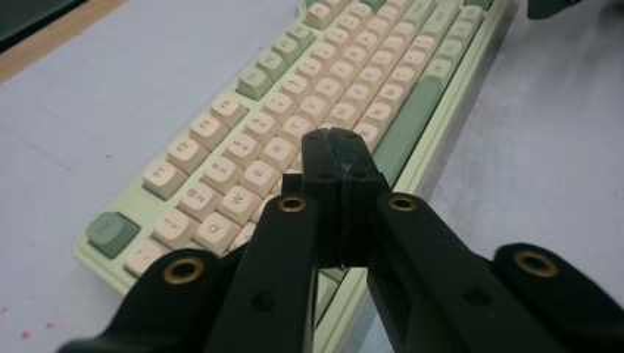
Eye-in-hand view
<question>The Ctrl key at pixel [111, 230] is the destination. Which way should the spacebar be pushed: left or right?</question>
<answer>left</answer>
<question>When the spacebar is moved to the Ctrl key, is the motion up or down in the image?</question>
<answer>down</answer>
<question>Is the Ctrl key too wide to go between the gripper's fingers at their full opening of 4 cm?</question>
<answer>nope</answer>
